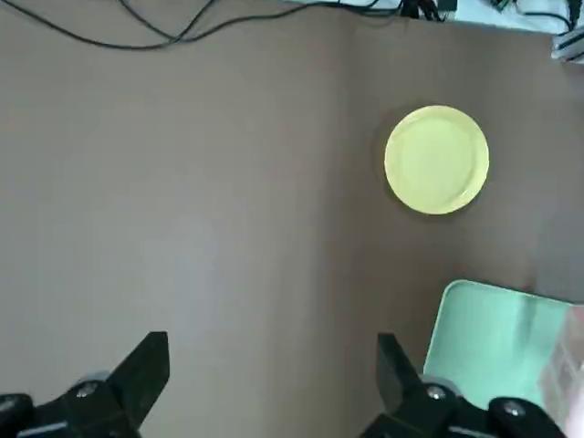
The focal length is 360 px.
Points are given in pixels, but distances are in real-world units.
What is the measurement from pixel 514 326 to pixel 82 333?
0.779 meters

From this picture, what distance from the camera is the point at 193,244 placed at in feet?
2.025

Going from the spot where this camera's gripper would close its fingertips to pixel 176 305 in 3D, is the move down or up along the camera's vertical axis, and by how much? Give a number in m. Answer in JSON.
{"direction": "down", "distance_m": 0.093}

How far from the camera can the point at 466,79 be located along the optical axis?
62.1 centimetres

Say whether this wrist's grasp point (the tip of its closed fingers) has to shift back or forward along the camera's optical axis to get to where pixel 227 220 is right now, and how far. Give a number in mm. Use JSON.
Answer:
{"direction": "forward", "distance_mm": 461}

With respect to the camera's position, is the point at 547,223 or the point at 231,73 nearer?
the point at 231,73

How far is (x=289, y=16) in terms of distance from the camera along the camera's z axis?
23.69 inches

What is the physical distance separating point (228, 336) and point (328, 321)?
17.9 centimetres

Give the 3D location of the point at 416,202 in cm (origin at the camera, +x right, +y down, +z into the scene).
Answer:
(21.6, -3.9, 62.1)

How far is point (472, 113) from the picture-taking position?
625 millimetres

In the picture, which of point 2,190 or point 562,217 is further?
point 562,217

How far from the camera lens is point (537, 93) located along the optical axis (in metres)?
0.627

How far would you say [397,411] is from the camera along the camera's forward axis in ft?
0.281

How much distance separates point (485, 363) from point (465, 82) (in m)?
0.512

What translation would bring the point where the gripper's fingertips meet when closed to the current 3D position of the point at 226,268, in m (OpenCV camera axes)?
(-0.109, 0.028, 0.466)

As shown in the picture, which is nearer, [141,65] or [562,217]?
[141,65]

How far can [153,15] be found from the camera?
0.591 m

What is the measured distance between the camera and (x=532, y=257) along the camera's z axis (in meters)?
0.645

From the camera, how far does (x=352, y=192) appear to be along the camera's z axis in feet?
2.049

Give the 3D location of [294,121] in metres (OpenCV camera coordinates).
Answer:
(0.001, -0.177, 0.613)

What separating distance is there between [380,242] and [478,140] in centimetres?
24.8

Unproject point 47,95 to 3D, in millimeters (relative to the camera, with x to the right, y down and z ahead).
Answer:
(-414, -217, 591)

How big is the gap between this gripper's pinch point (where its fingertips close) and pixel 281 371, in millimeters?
528

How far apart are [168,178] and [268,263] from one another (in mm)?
227

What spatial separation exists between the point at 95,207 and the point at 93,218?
1.9cm
